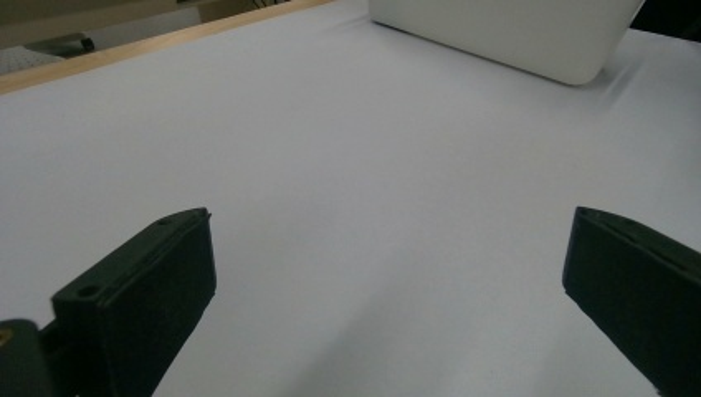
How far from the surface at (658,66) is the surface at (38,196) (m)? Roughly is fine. Going straight from the surface at (38,196) to the surface at (658,66) covers 0.56 meters.
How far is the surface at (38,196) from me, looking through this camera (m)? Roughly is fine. The estimated depth of the surface at (38,196) from the camera is 0.22 meters.
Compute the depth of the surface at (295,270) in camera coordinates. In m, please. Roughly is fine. The range from the camera to the surface at (295,270) is 0.18 meters.
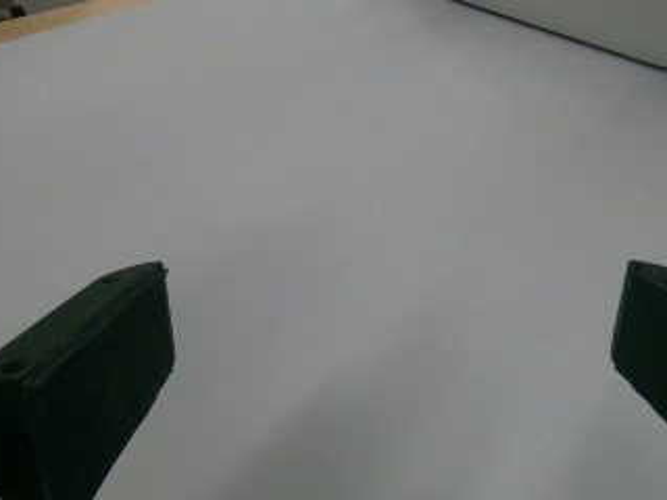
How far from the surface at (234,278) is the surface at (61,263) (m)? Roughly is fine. Going straight from the surface at (61,263) to the surface at (234,278) covers 0.07 meters.
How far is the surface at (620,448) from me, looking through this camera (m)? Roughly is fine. The estimated depth of the surface at (620,448) from the camera is 0.14 meters.
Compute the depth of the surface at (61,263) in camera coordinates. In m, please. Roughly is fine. The range from the camera to the surface at (61,263) is 0.19 meters.
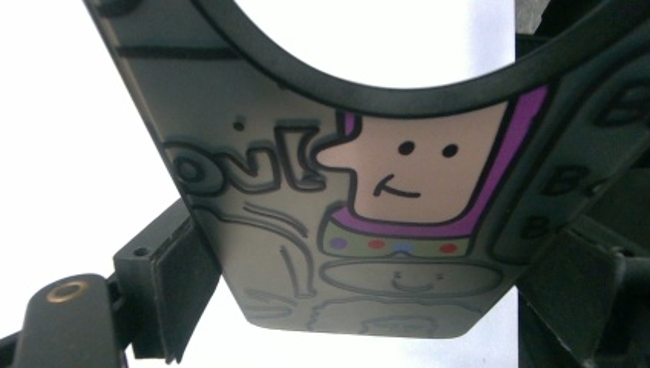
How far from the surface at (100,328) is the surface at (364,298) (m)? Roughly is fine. Going straight from the surface at (364,298) to the surface at (100,328) covers 0.06 meters.
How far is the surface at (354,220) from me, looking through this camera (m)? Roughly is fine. The estimated depth of the surface at (354,220) from the camera is 0.06 meters.
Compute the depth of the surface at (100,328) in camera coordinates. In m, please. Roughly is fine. The range from the camera to the surface at (100,328) is 0.05 meters.
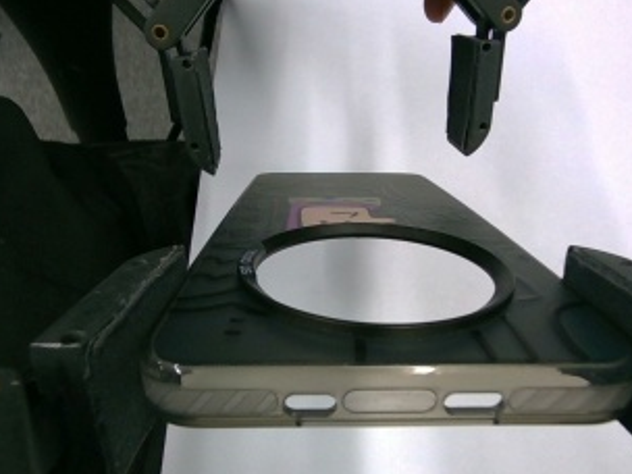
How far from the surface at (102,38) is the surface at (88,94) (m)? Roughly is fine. Going straight from the surface at (88,94) to the surface at (102,38) covers 0.07 meters.
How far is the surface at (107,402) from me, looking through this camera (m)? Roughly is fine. The estimated depth of the surface at (107,402) from the camera is 0.06 meters.
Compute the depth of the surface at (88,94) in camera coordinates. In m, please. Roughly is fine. The range from the camera to the surface at (88,94) is 0.48 meters.
